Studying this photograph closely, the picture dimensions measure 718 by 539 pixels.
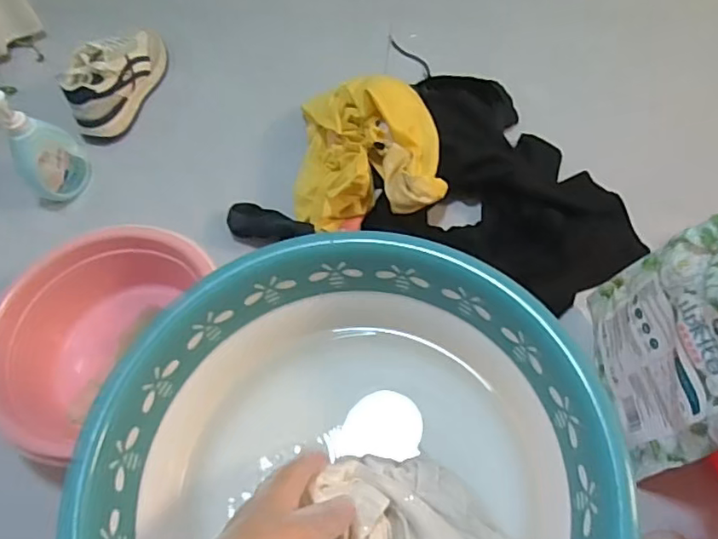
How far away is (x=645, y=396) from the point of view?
680mm

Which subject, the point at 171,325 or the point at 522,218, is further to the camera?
the point at 522,218

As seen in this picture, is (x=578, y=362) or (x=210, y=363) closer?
(x=578, y=362)

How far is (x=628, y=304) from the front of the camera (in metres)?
0.700

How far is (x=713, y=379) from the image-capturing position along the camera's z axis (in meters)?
0.570

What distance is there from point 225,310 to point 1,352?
446 millimetres

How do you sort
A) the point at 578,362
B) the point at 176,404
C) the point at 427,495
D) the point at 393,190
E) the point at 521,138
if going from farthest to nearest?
1. the point at 521,138
2. the point at 393,190
3. the point at 176,404
4. the point at 427,495
5. the point at 578,362

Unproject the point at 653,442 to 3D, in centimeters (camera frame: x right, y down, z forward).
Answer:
(34.6, 20.3, 66.4)

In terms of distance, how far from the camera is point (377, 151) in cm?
89.4

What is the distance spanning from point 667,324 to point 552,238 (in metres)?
0.244

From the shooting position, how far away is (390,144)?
875 millimetres

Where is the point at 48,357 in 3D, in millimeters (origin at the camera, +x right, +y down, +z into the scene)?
(-417, 118, 784)

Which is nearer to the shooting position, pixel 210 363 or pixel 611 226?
pixel 210 363

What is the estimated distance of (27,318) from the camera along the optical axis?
0.777 meters

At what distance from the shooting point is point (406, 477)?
45.8 cm

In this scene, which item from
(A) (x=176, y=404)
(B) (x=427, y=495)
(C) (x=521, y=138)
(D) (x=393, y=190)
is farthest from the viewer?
(C) (x=521, y=138)

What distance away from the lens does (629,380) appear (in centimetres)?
70.6

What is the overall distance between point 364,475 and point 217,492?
13.9cm

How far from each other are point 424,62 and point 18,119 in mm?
704

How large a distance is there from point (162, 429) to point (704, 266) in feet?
1.796

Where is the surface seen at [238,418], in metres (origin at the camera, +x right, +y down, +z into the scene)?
(-0.108, 0.134, 0.519)

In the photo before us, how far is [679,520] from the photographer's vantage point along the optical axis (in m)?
0.697

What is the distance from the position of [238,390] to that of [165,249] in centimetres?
36.6
